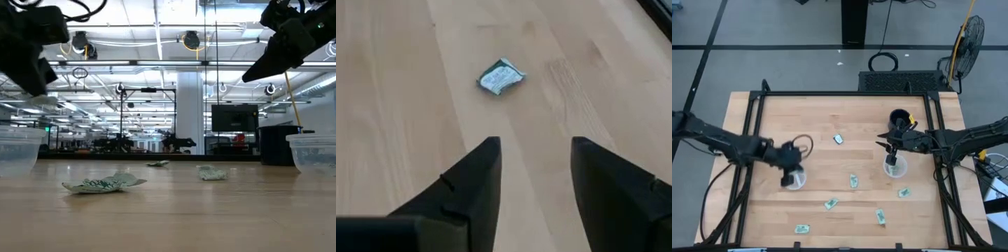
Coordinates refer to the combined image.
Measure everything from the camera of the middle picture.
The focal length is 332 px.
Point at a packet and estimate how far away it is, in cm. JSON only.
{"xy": [501, 78], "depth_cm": 33.9}
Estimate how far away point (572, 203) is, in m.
0.272
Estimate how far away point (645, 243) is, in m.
0.061
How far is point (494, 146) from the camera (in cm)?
9.6
